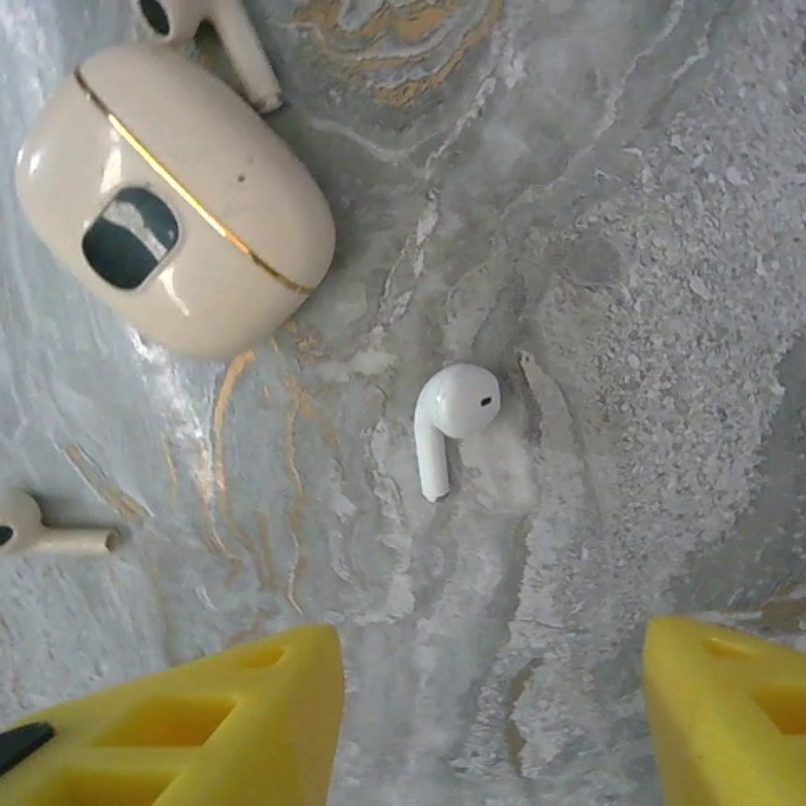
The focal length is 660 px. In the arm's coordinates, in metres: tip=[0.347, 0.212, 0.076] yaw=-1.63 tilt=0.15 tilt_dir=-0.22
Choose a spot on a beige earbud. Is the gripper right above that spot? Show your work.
Beige earbud: at (22, 531)
Where the gripper would land: (484, 479)
Offset right in the image ≈ -0.104 m
Offset up in the image ≈ -0.005 m
Image right, in the arm's axes = (cos(yaw), sin(yaw)) = (cos(-1.63), sin(-1.63)) = (-0.059, -0.998)
Image up, in the arm's axes = (-sin(yaw), cos(yaw)) = (0.998, -0.059)
Move = offset right * image right + offset up * image up = -0.104 * (-0.059, -0.998) + (-0.005) * (0.998, -0.059) = (0.001, 0.104) m
New position = tip + move = (0.347, 0.212) + (0.001, 0.104) = (0.348, 0.316) m
Distance to move = sqrt(0.001^2 + 0.104^2) = 0.104 m
Lined up (within 0.02 m)? 0.104 >= 0.02, so no
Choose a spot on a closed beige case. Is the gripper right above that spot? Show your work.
Closed beige case: at (173, 193)
Where the gripper would land: (484, 479)
Offset right in the image ≈ -0.052 m
Offset up in the image ≈ 0.064 m
Image right, in the arm's axes = (cos(yaw), sin(yaw)) = (cos(-1.63), sin(-1.63)) = (-0.059, -0.998)
Image up, in the arm's axes = (-sin(yaw), cos(yaw)) = (0.998, -0.059)
Move = offset right * image right + offset up * image up = -0.052 * (-0.059, -0.998) + 0.064 * (0.998, -0.059) = (0.067, 0.048) m
New position = tip + move = (0.347, 0.212) + (0.067, 0.048) = (0.414, 0.260) m
Distance to move = sqrt(0.067^2 + 0.048^2) = 0.082 m
Lined up (within 0.02 m)? 0.082 >= 0.02, so no
